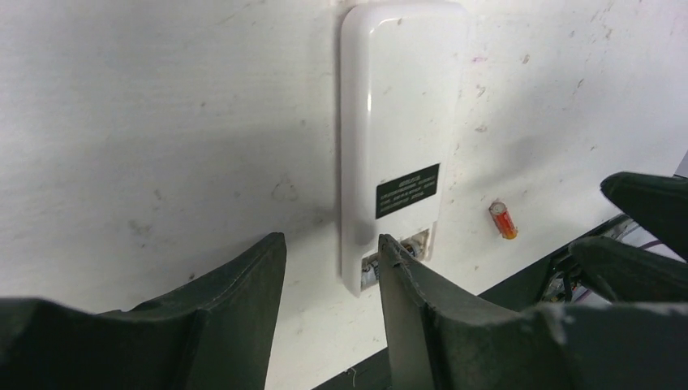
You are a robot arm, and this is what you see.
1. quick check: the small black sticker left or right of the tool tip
My answer: right.
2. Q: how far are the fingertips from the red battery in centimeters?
Distance is 15 centimeters.
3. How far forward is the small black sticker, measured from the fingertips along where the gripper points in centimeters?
Close to 2 centimeters.
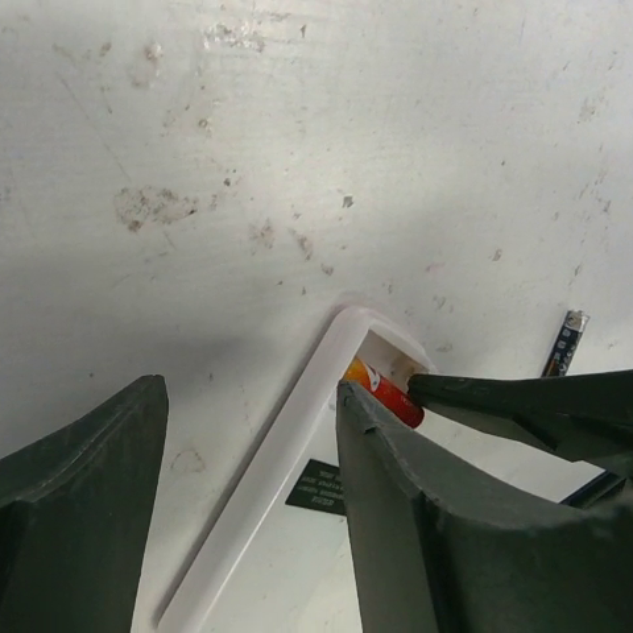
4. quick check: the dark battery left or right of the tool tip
My answer: right.
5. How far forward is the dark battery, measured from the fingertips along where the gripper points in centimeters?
Close to 10 centimeters.
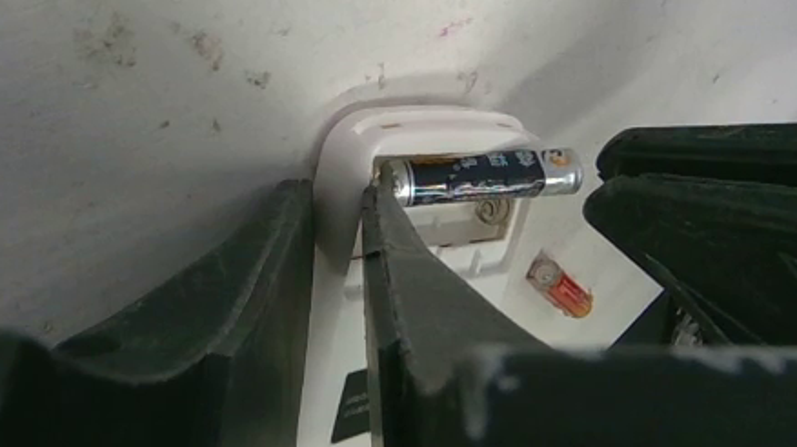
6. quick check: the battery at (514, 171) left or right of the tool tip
My answer: right.
